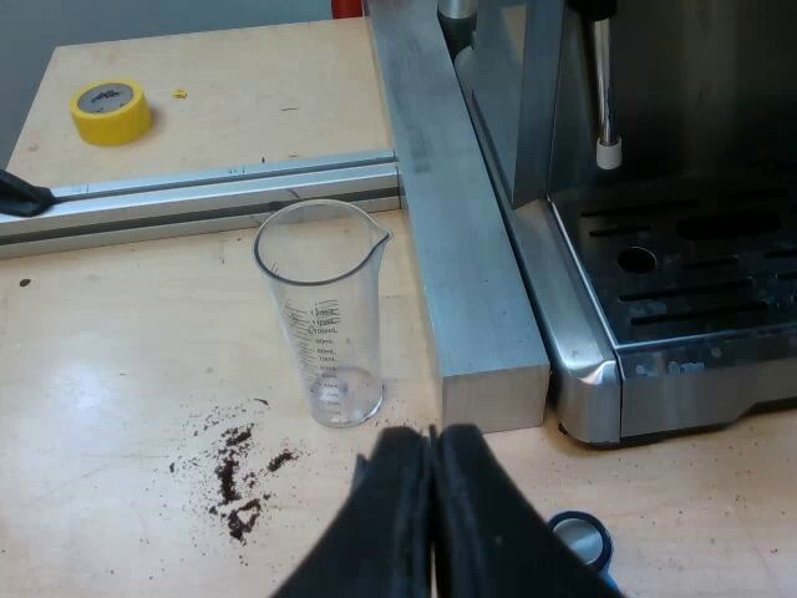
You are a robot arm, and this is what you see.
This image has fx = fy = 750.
Q: which of the espresso machine at (673, 248) and the yellow tape roll at (112, 110) does the camera see from farther away
A: the yellow tape roll
Q: the yellow tape roll at (112, 110) broader than 110 millimeters
A: no
Q: How far do you reckon the aluminium bar at (455, 237) is from the blue tamper at (583, 542) in millimetres? No need to be exact.
A: about 171 millimeters
Q: Give the depth of the rail at (199, 201) relative to the camera. (Unit: millimetres) No need to be exact.
A: about 483 millimeters
